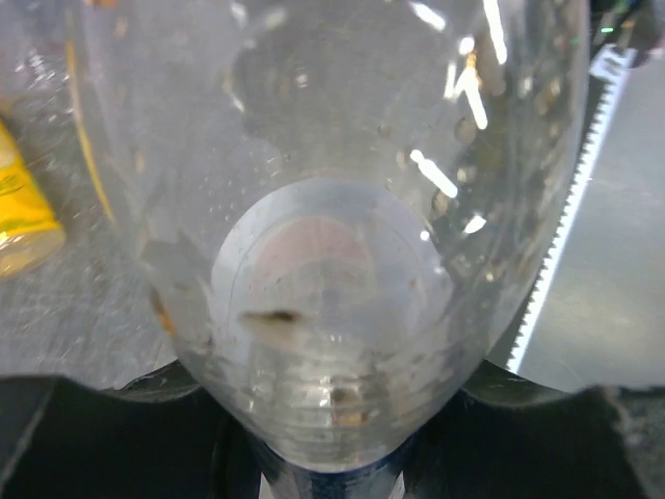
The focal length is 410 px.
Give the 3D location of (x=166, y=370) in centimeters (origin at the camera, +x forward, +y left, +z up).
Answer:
(8.2, 3.5, -2.4)

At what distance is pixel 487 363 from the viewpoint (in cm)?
8.9

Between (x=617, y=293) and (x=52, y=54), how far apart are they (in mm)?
519

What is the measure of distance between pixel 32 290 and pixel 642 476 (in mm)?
349

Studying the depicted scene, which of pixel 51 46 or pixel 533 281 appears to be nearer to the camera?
pixel 51 46

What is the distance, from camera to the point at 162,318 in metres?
0.304

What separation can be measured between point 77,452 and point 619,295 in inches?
18.19

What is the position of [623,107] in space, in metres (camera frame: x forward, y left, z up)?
(0.396, -0.281, 0.141)

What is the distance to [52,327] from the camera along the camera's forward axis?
0.287 meters

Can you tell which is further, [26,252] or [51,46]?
[51,46]

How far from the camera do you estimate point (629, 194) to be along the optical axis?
396 mm

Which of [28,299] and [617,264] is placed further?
[617,264]

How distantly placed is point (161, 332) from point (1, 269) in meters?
0.105

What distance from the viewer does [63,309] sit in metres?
0.289

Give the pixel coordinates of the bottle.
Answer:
(333, 187)

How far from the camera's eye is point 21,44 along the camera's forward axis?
0.285 metres

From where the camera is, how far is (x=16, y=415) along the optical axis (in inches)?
1.26

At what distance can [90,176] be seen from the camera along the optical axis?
0.294m
